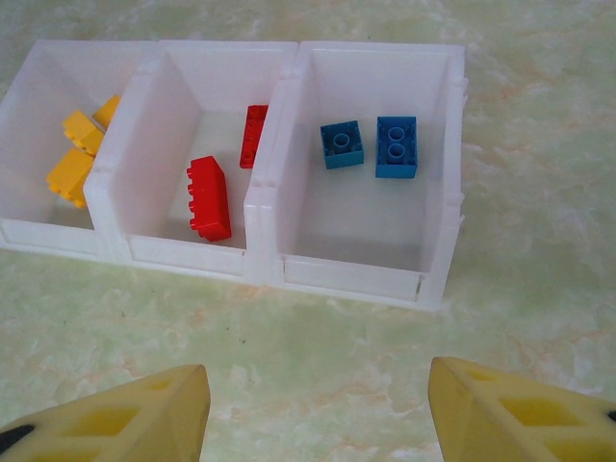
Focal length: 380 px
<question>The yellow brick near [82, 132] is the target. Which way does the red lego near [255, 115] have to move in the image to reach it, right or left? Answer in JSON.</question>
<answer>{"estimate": "left"}</answer>
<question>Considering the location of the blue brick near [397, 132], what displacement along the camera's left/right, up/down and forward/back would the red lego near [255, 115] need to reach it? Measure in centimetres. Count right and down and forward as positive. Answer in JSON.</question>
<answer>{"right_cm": 12, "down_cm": 2, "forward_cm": -2}</answer>
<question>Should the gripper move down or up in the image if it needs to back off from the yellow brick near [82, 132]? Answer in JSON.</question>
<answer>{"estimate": "down"}</answer>
